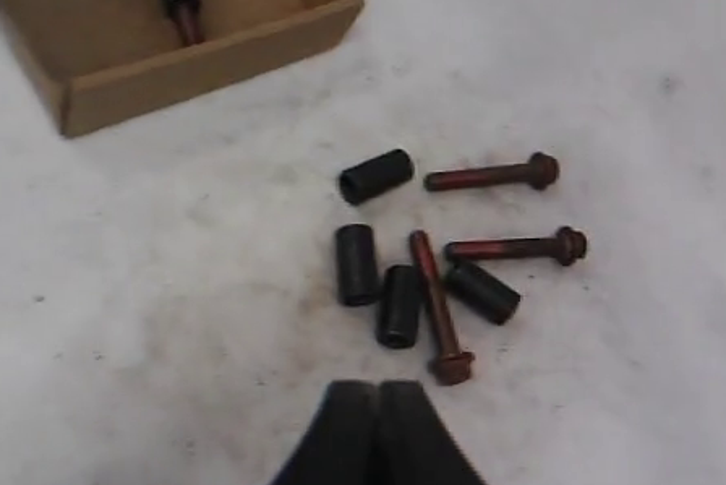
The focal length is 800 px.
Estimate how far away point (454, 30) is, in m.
0.46
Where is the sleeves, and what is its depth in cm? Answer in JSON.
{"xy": [355, 265], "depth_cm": 34.8}
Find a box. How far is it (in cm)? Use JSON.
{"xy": [214, 55], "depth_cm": 35.3}
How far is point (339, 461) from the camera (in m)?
0.09
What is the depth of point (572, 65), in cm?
47.9
